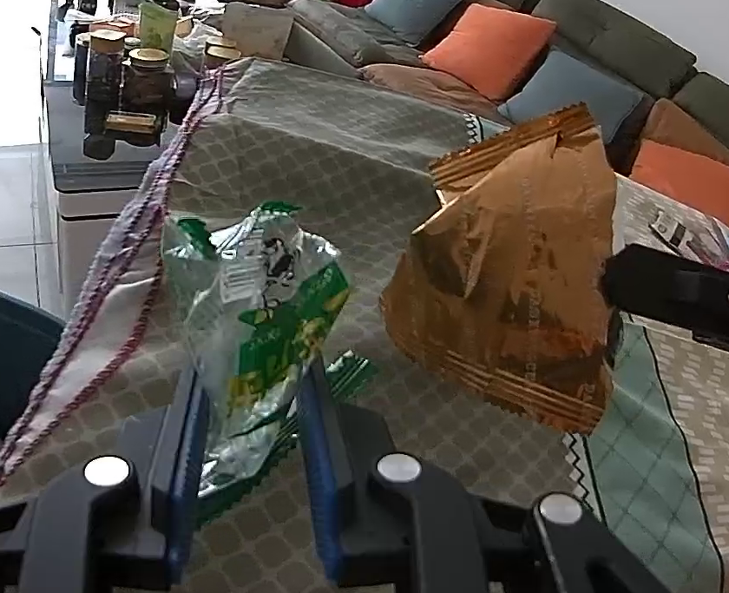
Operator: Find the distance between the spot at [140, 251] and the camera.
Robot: Its depth is about 21.7 centimetres.
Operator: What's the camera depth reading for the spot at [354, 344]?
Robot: Its depth is about 21.8 centimetres.
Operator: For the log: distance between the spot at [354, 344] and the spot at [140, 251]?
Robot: That's roughly 10.1 centimetres.
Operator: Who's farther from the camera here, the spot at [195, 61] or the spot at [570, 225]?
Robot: The spot at [195, 61], I'd say.
